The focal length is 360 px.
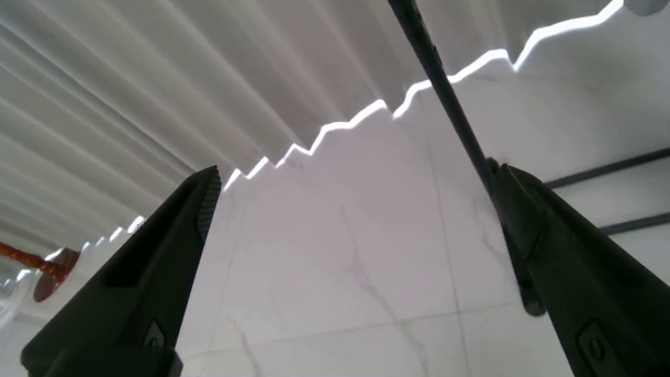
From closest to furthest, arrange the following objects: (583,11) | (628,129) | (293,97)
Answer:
(628,129), (583,11), (293,97)

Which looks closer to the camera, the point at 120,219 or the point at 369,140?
the point at 369,140

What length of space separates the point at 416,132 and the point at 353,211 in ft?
1.114

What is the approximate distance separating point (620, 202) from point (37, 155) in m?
2.079

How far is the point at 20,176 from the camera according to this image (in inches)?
64.68

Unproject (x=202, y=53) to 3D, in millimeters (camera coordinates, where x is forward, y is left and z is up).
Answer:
(1195, 451, 461)

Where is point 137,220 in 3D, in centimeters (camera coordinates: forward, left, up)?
(187.8, 105.7, -17.1)

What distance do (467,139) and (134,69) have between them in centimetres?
117.3

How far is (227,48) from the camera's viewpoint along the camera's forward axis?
1182 millimetres

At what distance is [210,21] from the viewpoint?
43.91 inches

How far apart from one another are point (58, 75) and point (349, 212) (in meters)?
1.140

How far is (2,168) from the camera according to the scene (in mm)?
1603

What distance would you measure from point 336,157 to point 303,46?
405 millimetres

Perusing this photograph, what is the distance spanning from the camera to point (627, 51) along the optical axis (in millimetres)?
927

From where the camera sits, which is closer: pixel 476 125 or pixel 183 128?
pixel 476 125

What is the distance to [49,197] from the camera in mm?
1765

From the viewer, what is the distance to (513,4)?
1044 mm

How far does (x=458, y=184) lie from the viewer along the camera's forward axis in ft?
3.222

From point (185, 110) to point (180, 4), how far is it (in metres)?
0.402

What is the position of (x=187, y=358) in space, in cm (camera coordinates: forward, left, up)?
(116.5, 48.9, -56.5)

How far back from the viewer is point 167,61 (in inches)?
47.62

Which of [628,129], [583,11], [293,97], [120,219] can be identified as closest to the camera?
[628,129]

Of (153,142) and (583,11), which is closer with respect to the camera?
(583,11)
